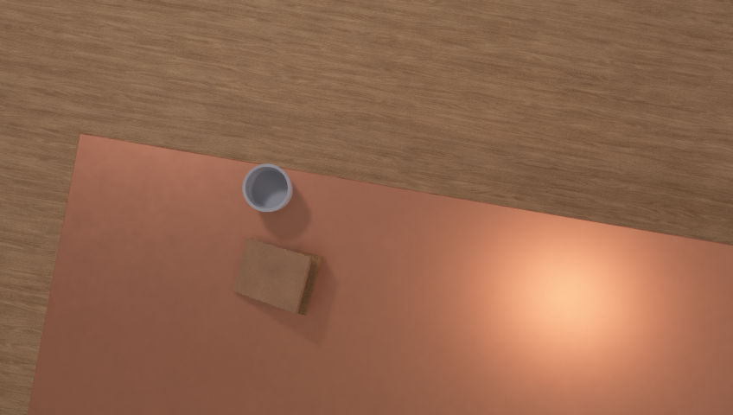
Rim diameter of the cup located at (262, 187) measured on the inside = 0.068m
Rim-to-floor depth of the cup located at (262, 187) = 0.048m
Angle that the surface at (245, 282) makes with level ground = 28 degrees
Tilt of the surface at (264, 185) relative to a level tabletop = 0 degrees
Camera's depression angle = 88 degrees
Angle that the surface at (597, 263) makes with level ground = 0 degrees
